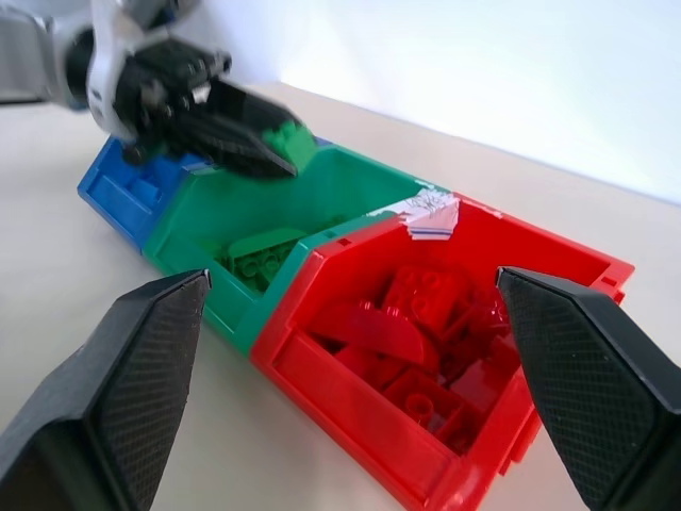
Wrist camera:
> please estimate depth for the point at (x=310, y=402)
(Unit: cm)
19.0 cm.
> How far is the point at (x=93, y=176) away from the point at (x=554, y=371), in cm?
34.3 cm.
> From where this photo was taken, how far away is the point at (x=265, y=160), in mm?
219 mm.
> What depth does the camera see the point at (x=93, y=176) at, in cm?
32.2 cm.
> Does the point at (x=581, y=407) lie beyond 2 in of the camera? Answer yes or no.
Yes.
